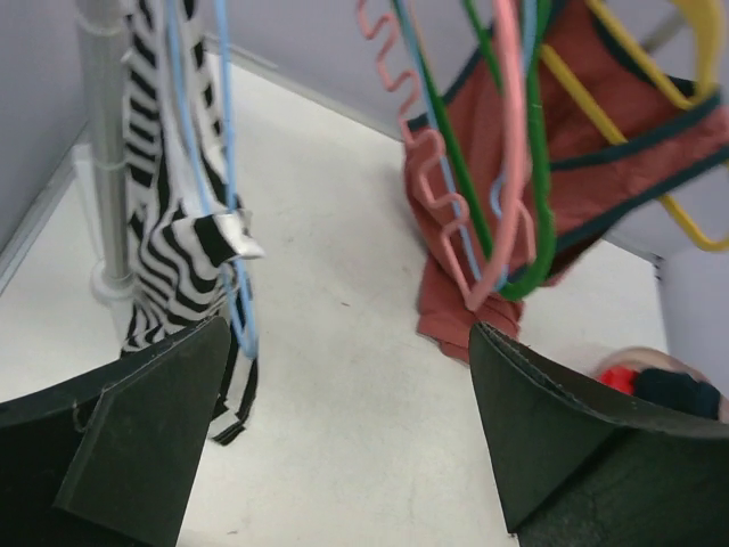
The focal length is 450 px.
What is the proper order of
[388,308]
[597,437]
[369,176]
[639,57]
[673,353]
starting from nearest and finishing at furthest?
[597,437]
[639,57]
[388,308]
[369,176]
[673,353]

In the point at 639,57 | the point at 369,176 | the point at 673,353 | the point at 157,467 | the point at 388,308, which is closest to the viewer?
the point at 157,467

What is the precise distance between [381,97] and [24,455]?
0.83m

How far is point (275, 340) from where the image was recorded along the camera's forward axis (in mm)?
595

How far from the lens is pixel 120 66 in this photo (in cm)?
25.3

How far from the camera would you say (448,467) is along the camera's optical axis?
62.4 cm

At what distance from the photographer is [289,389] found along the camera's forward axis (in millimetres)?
578

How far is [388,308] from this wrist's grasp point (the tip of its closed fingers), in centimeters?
53.8

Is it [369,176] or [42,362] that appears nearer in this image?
[42,362]

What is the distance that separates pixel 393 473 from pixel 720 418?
1.814 ft

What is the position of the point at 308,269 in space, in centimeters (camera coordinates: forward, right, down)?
(65.4, -7.9, -1.3)

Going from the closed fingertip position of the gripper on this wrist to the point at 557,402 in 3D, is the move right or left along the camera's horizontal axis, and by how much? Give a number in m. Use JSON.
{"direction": "right", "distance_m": 0.041}

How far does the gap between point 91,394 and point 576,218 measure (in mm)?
522

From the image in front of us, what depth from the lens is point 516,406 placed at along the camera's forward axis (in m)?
0.10

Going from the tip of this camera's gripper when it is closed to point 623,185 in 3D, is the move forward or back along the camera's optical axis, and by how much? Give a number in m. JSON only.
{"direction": "forward", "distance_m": 0.309}

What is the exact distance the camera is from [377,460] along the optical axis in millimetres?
588

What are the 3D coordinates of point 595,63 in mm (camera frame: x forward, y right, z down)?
(461, 243, -224)

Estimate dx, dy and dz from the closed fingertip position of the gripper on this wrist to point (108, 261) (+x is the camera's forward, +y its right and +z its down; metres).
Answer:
(0.316, -0.260, -0.035)

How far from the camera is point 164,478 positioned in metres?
0.10

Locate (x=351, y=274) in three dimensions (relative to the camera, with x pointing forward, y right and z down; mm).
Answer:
(681, -16, -7)

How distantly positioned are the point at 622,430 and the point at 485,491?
65.2cm

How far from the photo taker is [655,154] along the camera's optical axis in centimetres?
43.1

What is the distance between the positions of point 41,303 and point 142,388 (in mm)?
513

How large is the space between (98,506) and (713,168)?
0.51 m

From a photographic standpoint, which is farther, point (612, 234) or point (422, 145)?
point (612, 234)

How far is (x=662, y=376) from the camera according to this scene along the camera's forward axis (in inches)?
27.80

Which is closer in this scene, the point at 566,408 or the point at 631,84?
the point at 566,408
